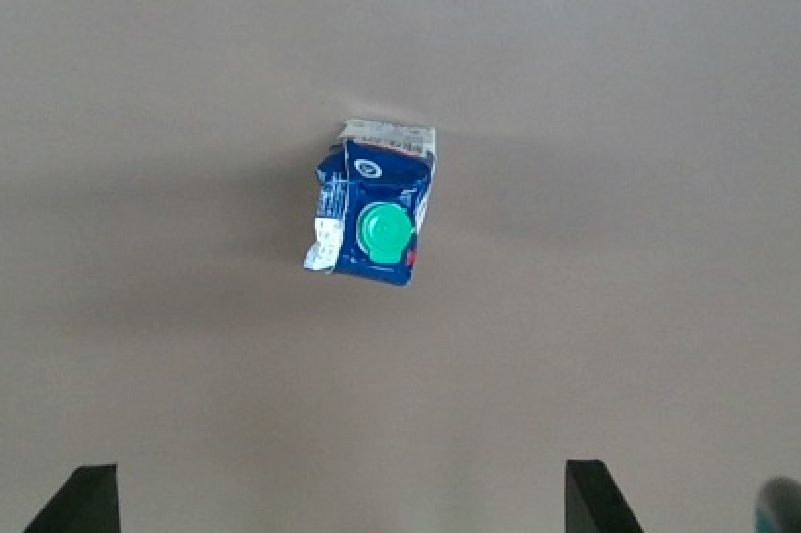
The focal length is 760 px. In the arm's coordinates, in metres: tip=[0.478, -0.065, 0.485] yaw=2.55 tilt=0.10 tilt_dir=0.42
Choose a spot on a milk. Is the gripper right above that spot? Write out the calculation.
Milk: pixel (378, 232)
Where the gripper would land: (394, 203)
Offset right in the image ≈ -0.009 m
Offset up in the image ≈ -0.017 m
Image right, in the arm's axes = (cos(yaw), sin(yaw)) = (cos(2.55), sin(2.55)) = (-0.830, 0.558)
Image up, in the arm's axes = (-sin(yaw), cos(yaw)) = (-0.558, -0.830)
Move = offset right * image right + offset up * image up = -0.009 * (-0.830, 0.558) + (-0.017) * (-0.558, -0.830) = (0.017, 0.009) m
New position = tip + move = (0.478, -0.065) + (0.017, 0.009) = (0.495, -0.056) m
Distance to move = sqrt(0.017^2 + 0.009^2) = 0.019 m
Lined up (within 0.02 m)? 0.019 < 0.02, so yes
